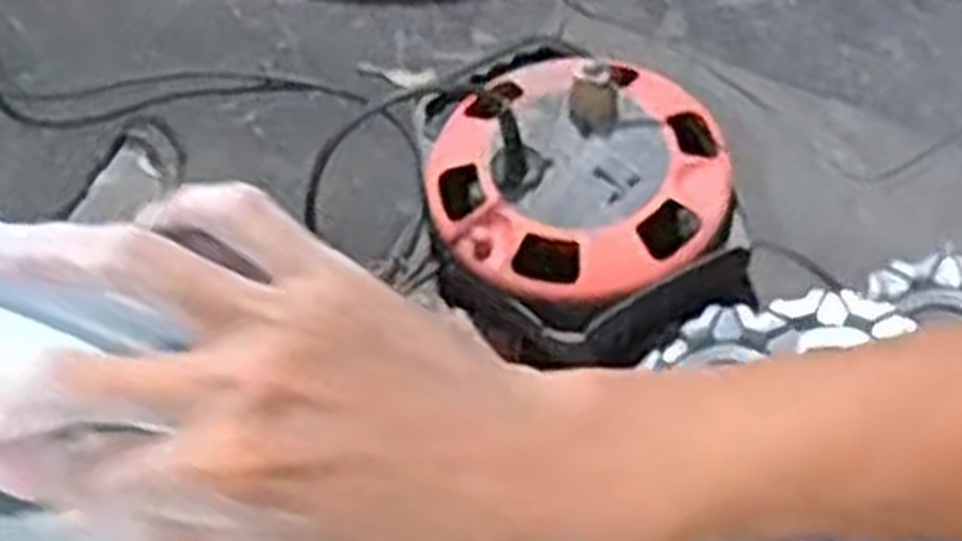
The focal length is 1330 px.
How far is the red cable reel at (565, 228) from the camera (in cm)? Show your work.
Edge pixels: (422, 211), (736, 209)
Actual span ≈ 21.8 cm
Apparent span = √((736 − 422)² + (211 − 209)²) = 314 px
Depth = focal length × actual span ÷ apparent span = 1330 × 21.8 ÷ 314 = 92.3 cm
